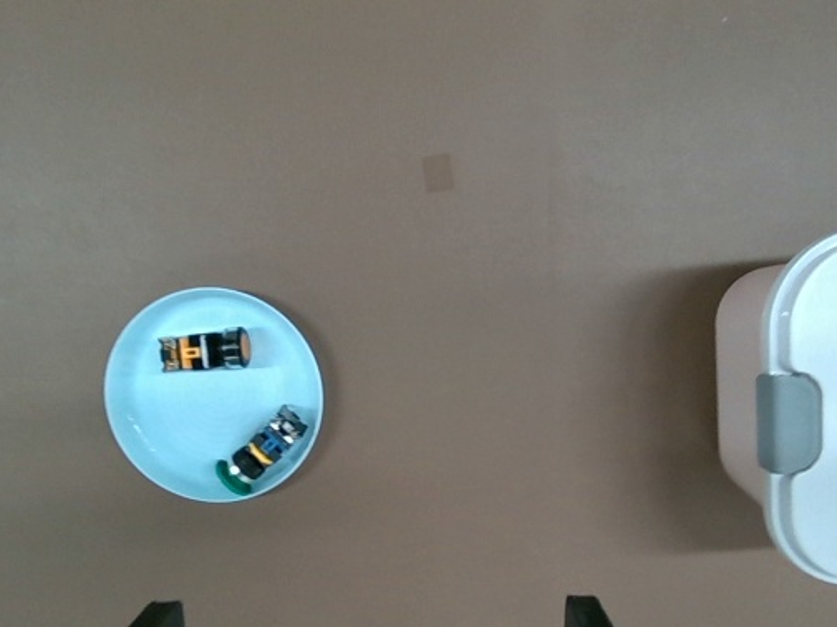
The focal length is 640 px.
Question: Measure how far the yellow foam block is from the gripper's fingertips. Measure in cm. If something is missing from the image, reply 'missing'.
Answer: missing

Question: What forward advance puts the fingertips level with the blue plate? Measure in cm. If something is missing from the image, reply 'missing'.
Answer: 39.9

